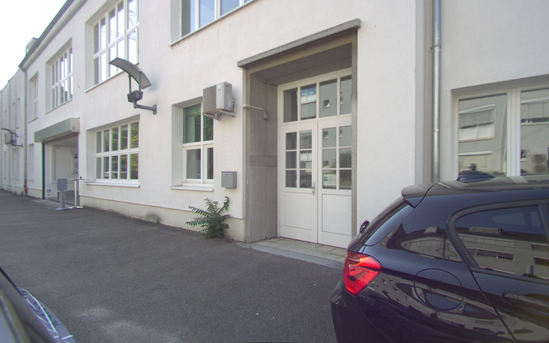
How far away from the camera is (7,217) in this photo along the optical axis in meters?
9.15

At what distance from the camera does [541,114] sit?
253 inches

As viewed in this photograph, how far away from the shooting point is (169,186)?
24.4 ft

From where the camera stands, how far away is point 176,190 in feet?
23.9

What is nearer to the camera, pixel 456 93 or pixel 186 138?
pixel 456 93

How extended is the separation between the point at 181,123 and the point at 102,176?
672cm

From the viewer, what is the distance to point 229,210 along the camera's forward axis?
19.3 ft

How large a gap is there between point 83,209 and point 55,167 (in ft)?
25.3

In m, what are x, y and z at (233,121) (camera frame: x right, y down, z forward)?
(-0.75, -0.99, 5.85)

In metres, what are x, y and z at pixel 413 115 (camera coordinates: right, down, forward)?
(1.83, -0.69, 3.64)

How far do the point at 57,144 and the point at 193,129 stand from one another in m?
12.4

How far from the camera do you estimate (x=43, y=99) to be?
53.4 ft

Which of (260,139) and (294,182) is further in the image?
(294,182)

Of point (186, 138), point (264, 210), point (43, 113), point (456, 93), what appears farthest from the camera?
point (43, 113)

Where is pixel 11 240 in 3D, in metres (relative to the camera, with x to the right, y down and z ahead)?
(-5.57, 1.46, 6.15)

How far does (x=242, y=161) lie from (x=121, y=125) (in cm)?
673

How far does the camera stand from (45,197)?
54.0ft

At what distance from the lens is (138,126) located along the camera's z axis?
988cm

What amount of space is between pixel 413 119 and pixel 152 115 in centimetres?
689

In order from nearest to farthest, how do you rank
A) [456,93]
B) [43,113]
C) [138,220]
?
[456,93]
[138,220]
[43,113]

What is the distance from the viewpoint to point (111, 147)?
43.3 feet

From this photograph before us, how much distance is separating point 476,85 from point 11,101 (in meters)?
30.5
